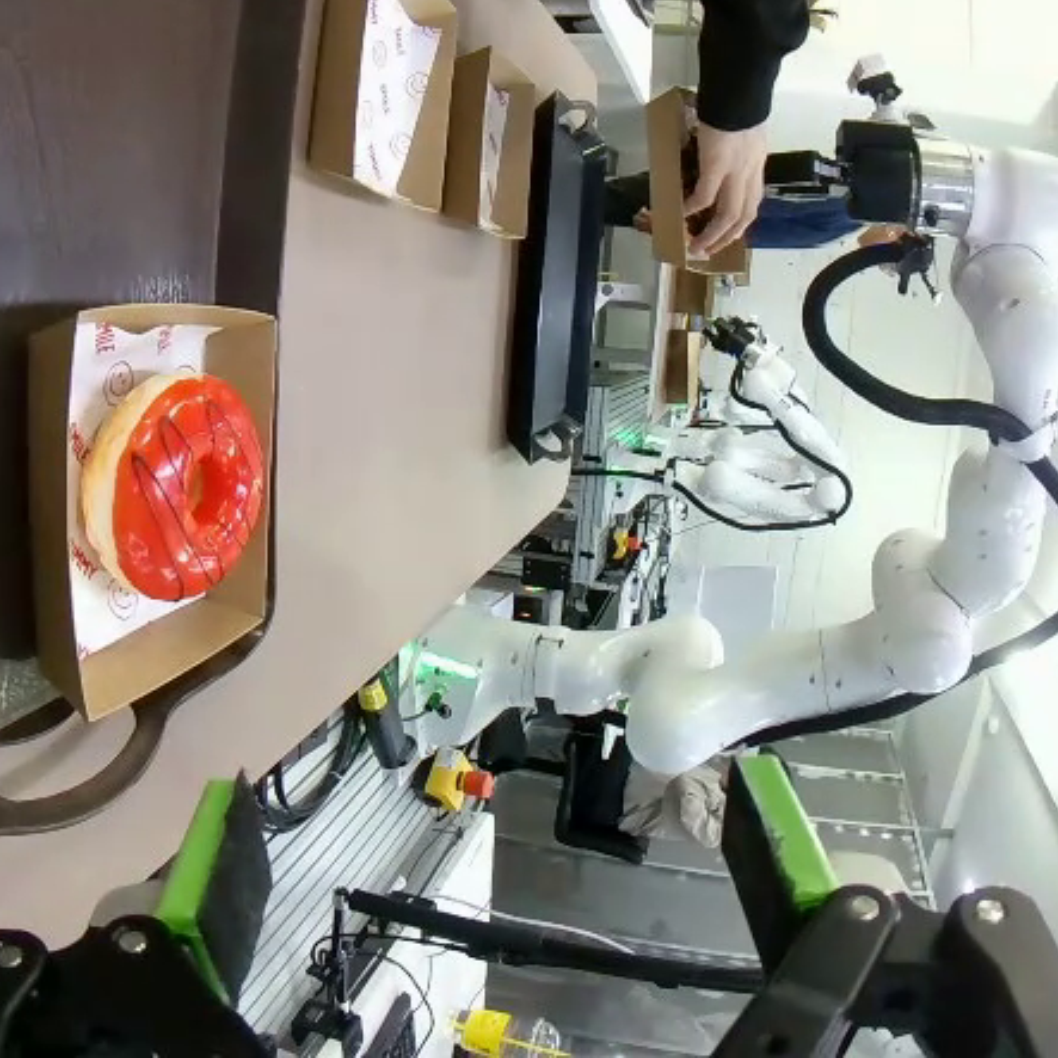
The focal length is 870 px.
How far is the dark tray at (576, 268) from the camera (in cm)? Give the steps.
Physical size ≈ 40.5 cm
Edges: (540, 460), (573, 104)
Size in the image = √((573 - 540)² + (460 - 104)²) = 358 px
Depth = focal length · physical size / size in the image = 870 · 40.5 / 358 = 98.4 cm
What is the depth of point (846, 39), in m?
3.777
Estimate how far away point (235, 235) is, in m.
0.375
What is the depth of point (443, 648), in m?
1.113
